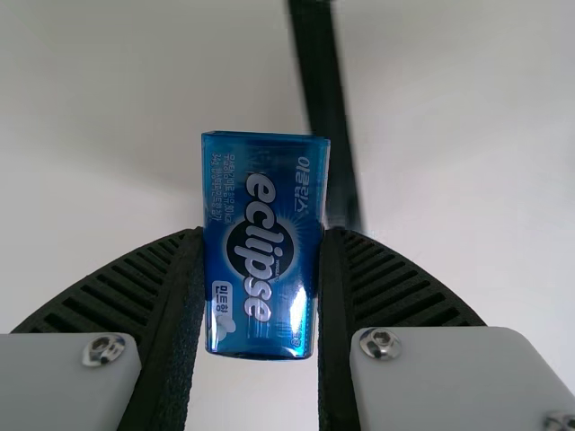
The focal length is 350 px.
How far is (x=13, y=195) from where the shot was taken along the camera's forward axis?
6.66 inches

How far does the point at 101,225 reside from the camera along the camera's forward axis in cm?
17.3

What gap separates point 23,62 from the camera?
0.494ft

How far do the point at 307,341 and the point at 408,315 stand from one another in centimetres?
4.6

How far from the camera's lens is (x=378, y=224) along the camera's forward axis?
170 millimetres

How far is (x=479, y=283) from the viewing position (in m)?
0.18

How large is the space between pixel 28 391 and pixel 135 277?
0.121 ft

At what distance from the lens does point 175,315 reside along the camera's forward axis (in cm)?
7.7

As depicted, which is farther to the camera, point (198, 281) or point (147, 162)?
point (147, 162)

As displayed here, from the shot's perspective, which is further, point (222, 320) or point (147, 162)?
point (147, 162)

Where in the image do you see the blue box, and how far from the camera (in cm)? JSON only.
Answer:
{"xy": [263, 197], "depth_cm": 10.3}

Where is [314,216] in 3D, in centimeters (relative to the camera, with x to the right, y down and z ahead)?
(0.8, 0.1, 10.5)

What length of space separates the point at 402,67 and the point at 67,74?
0.474ft

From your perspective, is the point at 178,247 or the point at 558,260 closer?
the point at 178,247

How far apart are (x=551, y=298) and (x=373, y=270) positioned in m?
0.15

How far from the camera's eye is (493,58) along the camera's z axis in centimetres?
14.7

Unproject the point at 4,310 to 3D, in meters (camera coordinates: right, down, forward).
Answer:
(-0.154, 0.052, 0.189)

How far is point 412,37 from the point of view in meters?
0.14
